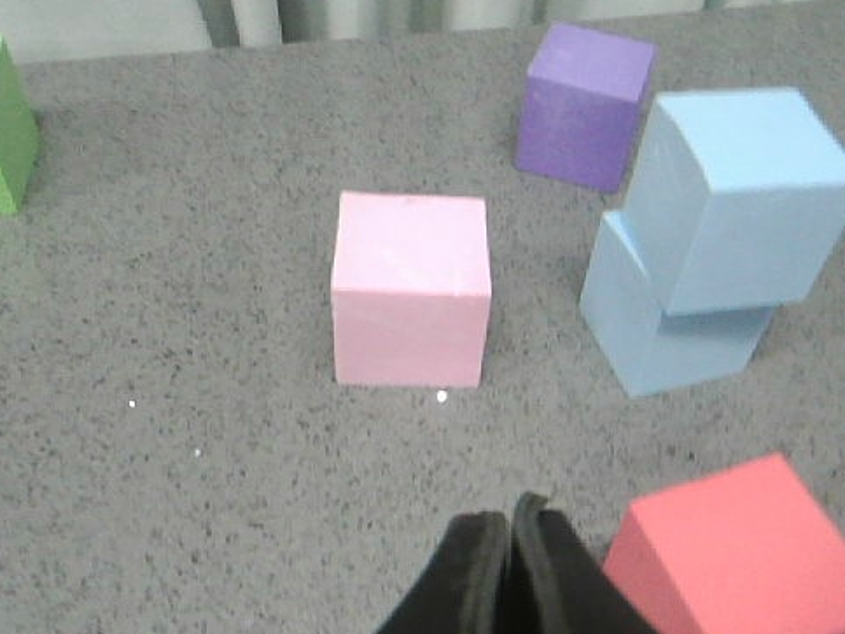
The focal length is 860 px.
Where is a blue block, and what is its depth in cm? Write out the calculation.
Position in the image: (658, 351)
Opposite edges: (586, 278), (733, 372)
Span in pixels = sqrt((733 - 586)^2 + (372 - 278)^2) = 174 px
Physical span: about 8.0 cm
Distance = focal length * physical span / span in pixels = 860 * 8.0 / 174 = 39.5 cm
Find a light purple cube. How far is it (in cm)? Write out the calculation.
Position in the image: (588, 76)
Opposite edges: (563, 178), (599, 32)
Span in pixels = sqrt((599 - 563)^2 + (178 - 32)^2) = 150 px
Physical span: about 8.0 cm
Distance = focal length * physical span / span in pixels = 860 * 8.0 / 150 = 45.9 cm
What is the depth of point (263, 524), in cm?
32.6
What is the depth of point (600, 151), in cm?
46.2
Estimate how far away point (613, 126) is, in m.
0.449
